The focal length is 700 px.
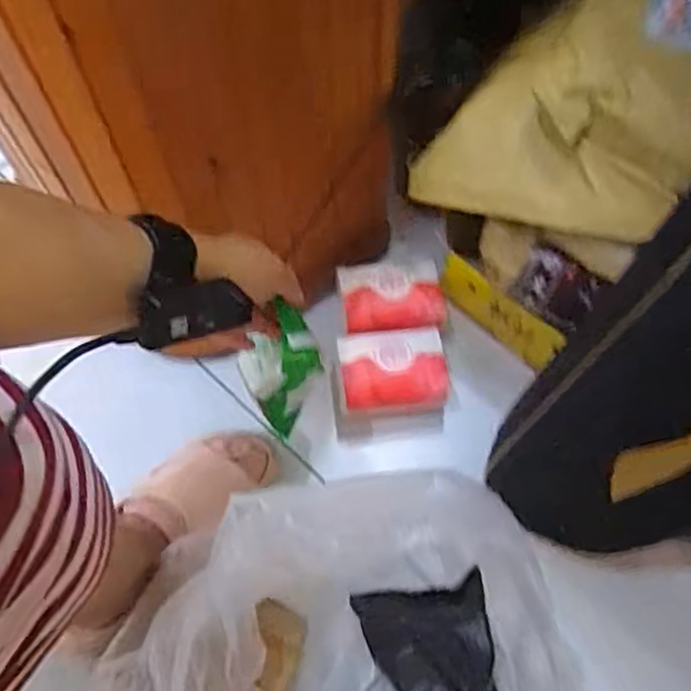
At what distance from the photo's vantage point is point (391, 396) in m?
0.753

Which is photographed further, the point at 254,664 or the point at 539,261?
the point at 539,261

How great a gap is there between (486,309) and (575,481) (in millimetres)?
261

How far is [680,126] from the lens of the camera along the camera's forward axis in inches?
25.99

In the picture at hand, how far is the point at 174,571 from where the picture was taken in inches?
23.68

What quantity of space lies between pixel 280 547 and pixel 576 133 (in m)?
0.451

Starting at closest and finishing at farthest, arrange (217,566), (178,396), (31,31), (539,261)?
(31,31), (217,566), (539,261), (178,396)

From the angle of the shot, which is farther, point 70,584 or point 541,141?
point 541,141

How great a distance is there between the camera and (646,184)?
24.74 inches

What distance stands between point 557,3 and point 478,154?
9.69 inches

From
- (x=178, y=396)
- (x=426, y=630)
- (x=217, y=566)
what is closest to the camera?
(x=217, y=566)

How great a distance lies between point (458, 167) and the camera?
69.4cm

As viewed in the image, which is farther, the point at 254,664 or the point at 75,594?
the point at 254,664

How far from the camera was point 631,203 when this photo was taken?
636mm

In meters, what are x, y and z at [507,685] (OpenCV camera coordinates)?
(0.149, 0.313, 0.647)

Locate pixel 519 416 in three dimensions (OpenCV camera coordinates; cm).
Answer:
(16.5, 6.7, 66.5)

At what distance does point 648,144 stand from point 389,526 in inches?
16.20

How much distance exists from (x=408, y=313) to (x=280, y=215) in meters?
0.199

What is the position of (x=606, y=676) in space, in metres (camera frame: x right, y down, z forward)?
(0.264, 0.336, 0.713)

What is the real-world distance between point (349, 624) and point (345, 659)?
0.032m

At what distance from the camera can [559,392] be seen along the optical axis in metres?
0.613

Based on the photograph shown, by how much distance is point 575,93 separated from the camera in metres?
0.633

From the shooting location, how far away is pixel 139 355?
796mm
